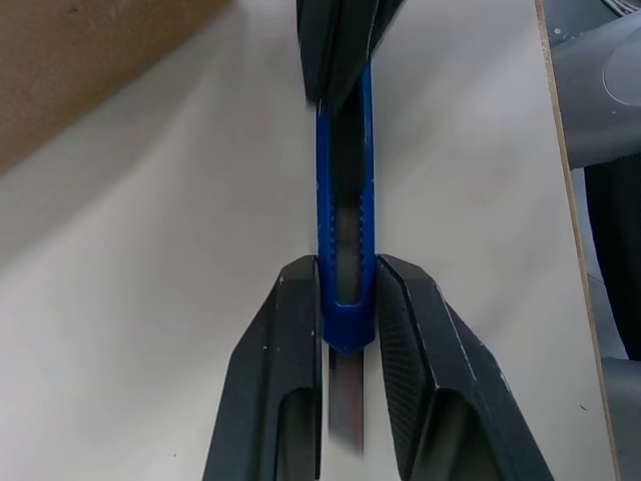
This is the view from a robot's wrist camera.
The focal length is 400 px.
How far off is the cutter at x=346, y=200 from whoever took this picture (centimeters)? 10 cm
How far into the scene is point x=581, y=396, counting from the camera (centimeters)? 10 cm
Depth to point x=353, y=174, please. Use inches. 4 in
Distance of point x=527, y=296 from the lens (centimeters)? 11 cm
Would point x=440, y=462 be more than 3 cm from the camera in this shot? yes
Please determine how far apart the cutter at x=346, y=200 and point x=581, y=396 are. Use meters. 0.08 m
